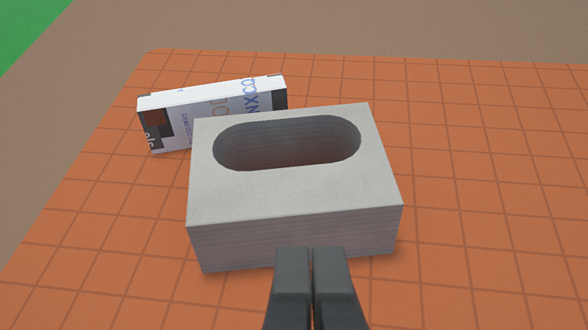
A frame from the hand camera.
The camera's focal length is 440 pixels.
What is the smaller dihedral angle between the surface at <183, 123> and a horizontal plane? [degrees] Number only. 90
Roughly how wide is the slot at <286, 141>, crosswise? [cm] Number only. 3.2
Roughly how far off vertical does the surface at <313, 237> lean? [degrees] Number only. 0
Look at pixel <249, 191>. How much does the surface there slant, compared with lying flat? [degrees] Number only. 0
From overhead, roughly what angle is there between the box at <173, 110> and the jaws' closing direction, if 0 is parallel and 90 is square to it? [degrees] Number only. 12
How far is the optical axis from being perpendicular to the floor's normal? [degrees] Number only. 46
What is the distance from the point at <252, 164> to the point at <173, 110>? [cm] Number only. 4.9
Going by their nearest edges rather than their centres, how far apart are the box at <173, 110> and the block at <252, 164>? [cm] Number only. 1.7
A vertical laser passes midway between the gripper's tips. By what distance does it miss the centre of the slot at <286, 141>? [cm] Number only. 8.8
